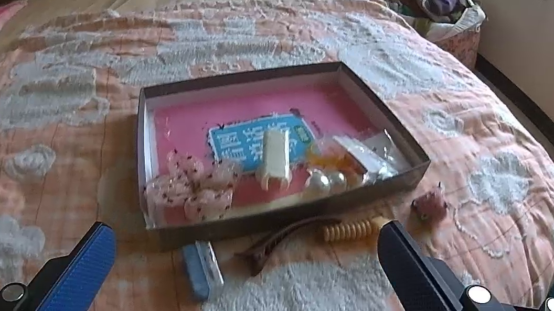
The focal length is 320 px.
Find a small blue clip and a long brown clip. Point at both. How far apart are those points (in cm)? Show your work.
Small blue clip: pixel (202, 267), depth ≈ 24.1 cm
Long brown clip: pixel (260, 255), depth ≈ 25.8 cm
Difference across the image ≈ 4.7 cm
Depth difference = 25.8 − 24.1 = 1.7 cm
Straight-line distance = √(difference across the image² + depth difference²) = √(4.7² + 1.7²) = 5.0 cm
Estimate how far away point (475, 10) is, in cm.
119.3
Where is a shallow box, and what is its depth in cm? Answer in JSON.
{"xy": [371, 105], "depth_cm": 41.9}
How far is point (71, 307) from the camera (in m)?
0.072
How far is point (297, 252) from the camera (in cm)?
28.8
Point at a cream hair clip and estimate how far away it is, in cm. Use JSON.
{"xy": [273, 157], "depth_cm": 31.8}
